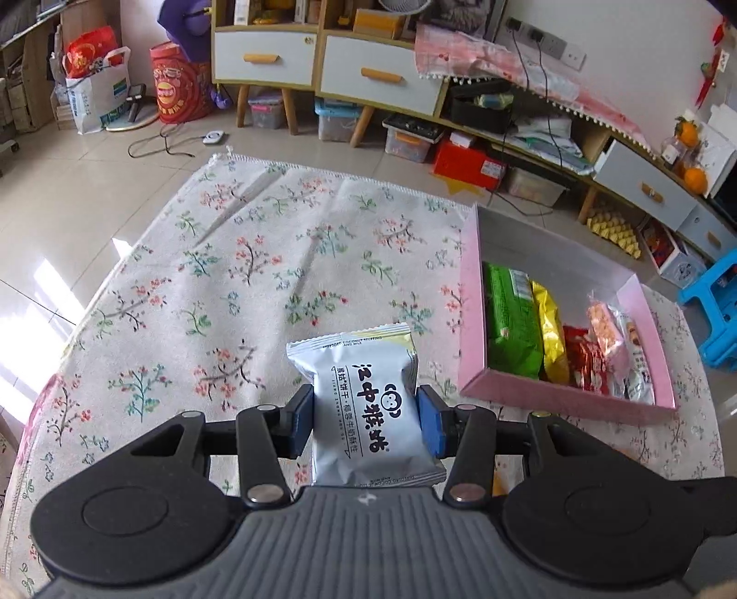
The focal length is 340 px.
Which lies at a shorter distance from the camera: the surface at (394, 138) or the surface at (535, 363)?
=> The surface at (535, 363)
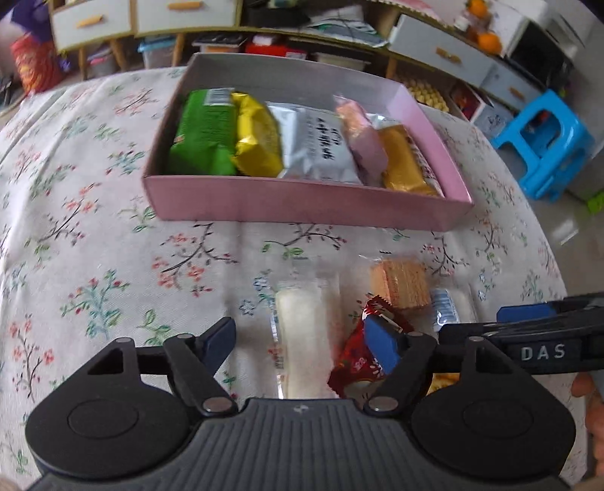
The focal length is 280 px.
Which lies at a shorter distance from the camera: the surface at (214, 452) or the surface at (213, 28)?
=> The surface at (214, 452)
